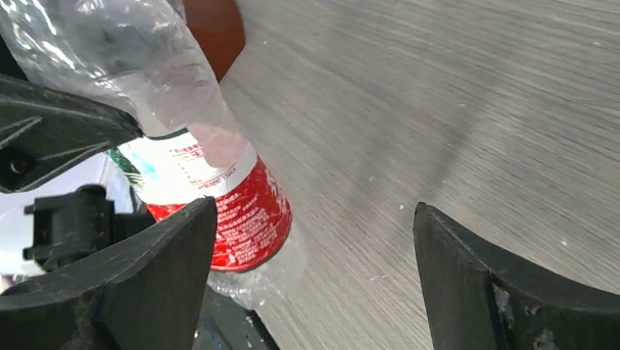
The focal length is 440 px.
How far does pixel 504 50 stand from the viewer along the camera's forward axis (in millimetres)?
252

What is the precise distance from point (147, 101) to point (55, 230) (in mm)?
353

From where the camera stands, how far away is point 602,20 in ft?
0.704

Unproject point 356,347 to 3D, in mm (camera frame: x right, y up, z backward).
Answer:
(34, -124, -319)

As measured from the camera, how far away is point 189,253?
0.406ft

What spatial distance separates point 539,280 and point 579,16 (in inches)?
7.90

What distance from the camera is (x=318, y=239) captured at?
361 mm

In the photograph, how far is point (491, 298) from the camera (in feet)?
0.263

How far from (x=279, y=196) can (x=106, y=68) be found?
0.314 ft

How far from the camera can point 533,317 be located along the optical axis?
0.212 feet

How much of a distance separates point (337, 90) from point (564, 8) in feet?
0.568

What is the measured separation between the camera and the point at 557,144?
0.743 ft

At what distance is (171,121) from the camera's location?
16.8 centimetres

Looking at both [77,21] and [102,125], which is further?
[102,125]

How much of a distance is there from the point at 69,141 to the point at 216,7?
1.094 feet

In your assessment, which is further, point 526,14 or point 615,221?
point 526,14

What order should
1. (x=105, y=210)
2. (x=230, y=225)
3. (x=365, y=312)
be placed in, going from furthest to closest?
(x=105, y=210)
(x=365, y=312)
(x=230, y=225)

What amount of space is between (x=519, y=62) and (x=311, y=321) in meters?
0.244

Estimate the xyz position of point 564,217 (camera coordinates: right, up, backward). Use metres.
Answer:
(0.130, -0.022, -0.221)

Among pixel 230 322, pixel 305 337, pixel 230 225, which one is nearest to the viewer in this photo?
pixel 230 225

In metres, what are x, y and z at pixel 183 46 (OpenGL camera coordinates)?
(-0.048, 0.049, -0.166)

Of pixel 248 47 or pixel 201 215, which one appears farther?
pixel 248 47

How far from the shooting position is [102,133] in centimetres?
17.4
